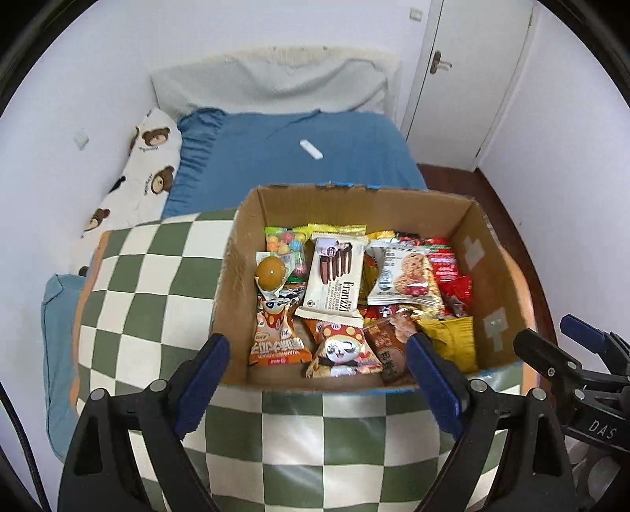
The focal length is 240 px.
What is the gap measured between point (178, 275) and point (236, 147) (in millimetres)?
957

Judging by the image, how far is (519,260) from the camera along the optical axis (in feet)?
4.44

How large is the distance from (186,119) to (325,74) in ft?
2.88

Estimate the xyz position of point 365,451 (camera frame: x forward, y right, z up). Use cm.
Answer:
(23.3, 6.2, -23.4)

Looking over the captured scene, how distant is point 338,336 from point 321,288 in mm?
60

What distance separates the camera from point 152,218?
81.5 cm

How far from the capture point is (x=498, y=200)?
5.255ft

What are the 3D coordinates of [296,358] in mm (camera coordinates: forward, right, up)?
(258, -22, -106)

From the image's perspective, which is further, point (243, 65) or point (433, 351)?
point (243, 65)

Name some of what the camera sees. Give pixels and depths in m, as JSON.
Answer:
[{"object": "yellow pack", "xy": [449, 339], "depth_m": 0.240}, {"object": "green-and-white checked cushion", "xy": [158, 284], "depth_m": 0.326}, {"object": "open cardboard box", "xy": [354, 205], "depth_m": 0.330}, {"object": "bear-print pillow", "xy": [146, 166], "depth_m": 0.866}, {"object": "cookie pack", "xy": [406, 276], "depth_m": 0.272}, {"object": "egg-shaped sweet", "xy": [270, 272], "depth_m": 0.301}]

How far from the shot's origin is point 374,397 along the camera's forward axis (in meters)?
0.26

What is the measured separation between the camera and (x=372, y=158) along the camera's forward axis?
1.05m

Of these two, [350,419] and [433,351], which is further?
[350,419]

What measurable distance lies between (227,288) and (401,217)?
262 mm

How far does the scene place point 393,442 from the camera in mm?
233

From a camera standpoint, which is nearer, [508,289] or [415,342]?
[415,342]

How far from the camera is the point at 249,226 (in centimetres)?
30.9

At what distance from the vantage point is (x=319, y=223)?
35.7 cm
